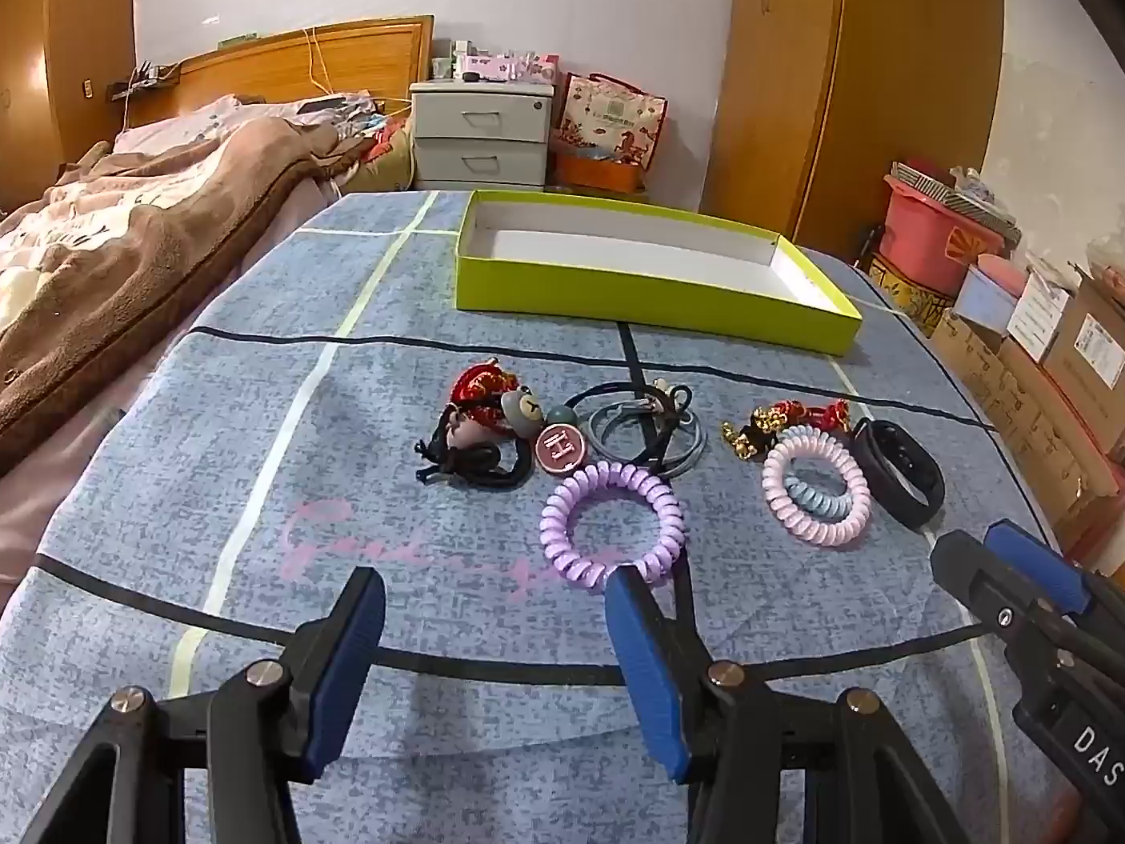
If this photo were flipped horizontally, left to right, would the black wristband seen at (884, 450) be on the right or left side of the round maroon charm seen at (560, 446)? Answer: left
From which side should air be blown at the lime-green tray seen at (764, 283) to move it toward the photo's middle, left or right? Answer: right
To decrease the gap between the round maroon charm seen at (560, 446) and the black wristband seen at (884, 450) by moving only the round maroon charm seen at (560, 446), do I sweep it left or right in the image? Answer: right
